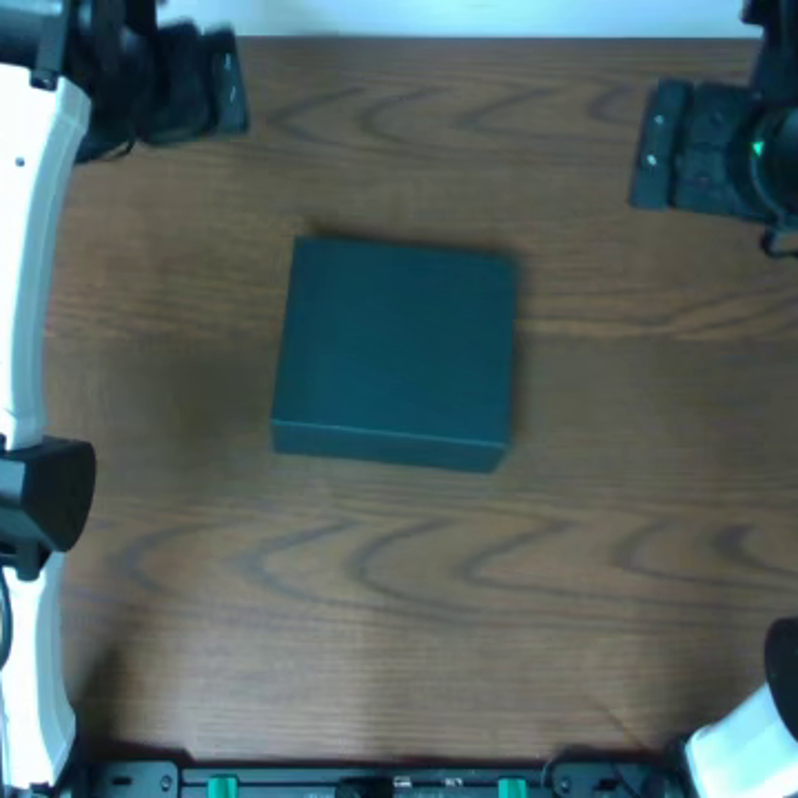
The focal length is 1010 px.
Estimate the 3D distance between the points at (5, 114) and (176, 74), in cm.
19.3
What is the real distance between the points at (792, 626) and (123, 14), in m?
0.451
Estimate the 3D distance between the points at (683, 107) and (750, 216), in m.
0.069
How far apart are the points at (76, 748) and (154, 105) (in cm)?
44.1
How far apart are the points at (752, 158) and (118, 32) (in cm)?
32.5
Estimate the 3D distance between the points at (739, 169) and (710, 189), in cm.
2.2
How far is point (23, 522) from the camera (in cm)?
49.3
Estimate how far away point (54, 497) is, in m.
0.527
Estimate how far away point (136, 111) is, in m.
0.614
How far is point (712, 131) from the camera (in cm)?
52.8
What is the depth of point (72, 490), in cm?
55.7
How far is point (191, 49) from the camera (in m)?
0.636
